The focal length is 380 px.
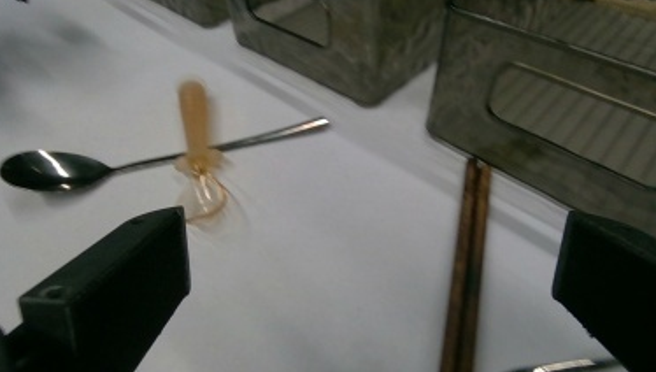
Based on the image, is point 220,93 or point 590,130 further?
point 220,93

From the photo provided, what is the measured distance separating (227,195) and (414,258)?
10.6 cm

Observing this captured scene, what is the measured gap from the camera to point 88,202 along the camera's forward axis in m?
0.214

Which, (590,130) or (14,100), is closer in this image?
(590,130)

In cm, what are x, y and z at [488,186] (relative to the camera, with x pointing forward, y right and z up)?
(19.8, 8.4, 0.0)

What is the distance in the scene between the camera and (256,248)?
188 mm

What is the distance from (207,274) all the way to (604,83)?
186 millimetres

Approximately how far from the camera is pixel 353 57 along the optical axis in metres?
0.234

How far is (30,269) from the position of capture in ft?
0.615

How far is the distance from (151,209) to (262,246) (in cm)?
6.9

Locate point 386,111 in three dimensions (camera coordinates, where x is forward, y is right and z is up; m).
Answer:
(0.250, 0.039, 0.049)

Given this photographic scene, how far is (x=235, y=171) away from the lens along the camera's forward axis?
0.224 m

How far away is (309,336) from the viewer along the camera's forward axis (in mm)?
157

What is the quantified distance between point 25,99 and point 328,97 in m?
0.230

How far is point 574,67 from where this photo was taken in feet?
0.497

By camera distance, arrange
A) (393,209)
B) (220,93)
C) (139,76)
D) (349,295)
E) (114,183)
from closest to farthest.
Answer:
(349,295), (393,209), (114,183), (220,93), (139,76)

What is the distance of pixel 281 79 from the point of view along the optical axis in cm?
28.2

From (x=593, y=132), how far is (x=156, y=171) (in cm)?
26.0

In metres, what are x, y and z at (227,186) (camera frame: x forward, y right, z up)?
(0.216, -0.057, -0.001)

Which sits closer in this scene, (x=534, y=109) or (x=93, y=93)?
(x=534, y=109)

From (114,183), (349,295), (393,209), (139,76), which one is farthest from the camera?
(139,76)

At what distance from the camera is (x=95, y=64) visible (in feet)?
1.039

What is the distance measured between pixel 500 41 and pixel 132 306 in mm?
171
